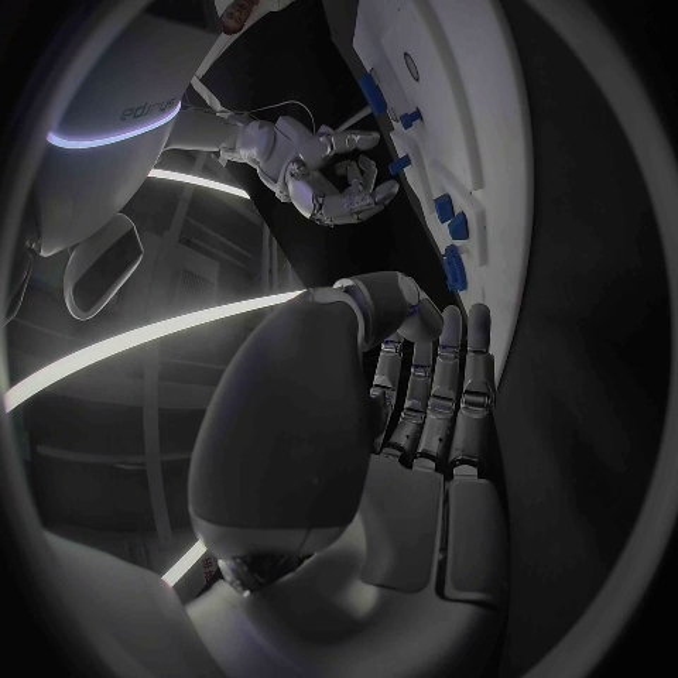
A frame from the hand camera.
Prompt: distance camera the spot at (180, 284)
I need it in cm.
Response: 153 cm

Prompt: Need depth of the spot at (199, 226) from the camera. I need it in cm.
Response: 179 cm

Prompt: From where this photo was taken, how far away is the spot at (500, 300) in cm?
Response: 13 cm

